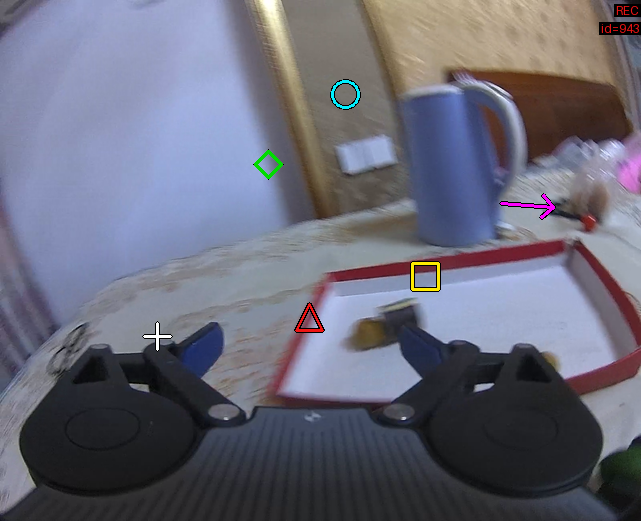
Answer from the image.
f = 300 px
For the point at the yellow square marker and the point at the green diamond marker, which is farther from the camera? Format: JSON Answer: {"answer": "point at the green diamond marker"}
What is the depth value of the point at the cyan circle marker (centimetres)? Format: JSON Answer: {"answer_cm": 84.1}
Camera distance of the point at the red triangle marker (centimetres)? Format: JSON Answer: {"answer_cm": 30.3}
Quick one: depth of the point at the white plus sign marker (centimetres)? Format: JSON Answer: {"answer_cm": 40.0}
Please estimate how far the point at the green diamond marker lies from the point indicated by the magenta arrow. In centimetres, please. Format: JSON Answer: {"answer_cm": 82.7}
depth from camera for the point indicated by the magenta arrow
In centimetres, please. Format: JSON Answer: {"answer_cm": 40.8}
